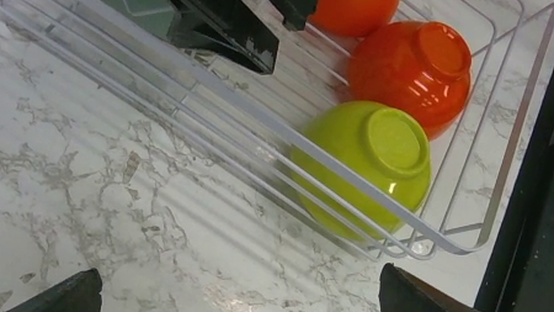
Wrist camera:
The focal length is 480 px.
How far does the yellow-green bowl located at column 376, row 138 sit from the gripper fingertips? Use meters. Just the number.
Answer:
0.213
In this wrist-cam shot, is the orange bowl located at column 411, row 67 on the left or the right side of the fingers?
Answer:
right
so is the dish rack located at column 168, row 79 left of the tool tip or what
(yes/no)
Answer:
yes
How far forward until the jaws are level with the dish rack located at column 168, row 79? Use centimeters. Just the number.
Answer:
25.5
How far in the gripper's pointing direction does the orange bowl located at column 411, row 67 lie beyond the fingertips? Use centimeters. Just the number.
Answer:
25.5
